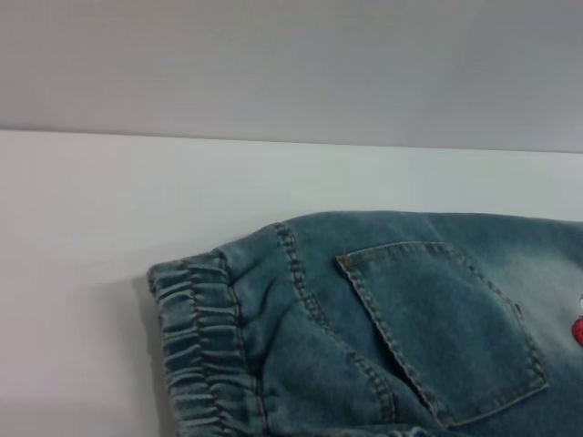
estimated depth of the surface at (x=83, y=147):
34.5 cm
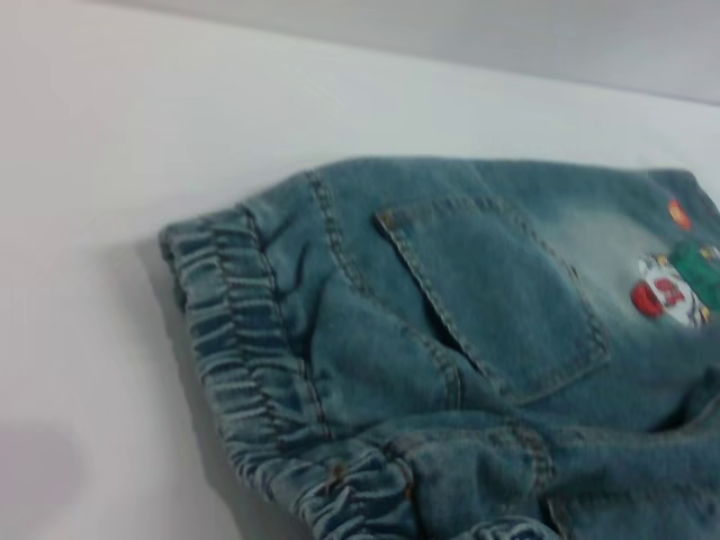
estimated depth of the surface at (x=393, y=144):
47.7 cm
